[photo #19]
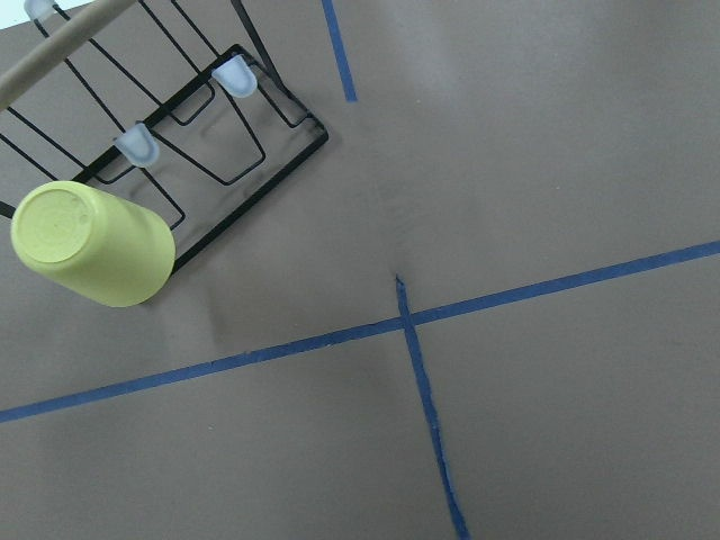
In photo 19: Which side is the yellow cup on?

Left.

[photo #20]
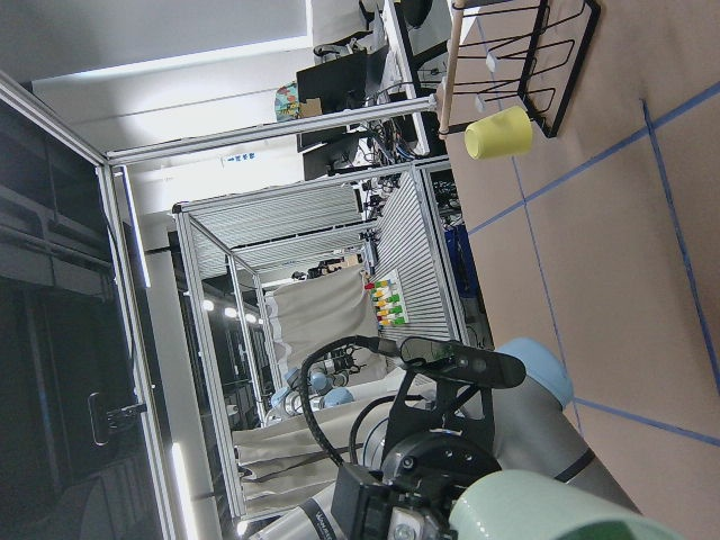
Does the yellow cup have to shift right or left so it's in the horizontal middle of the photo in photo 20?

Left.

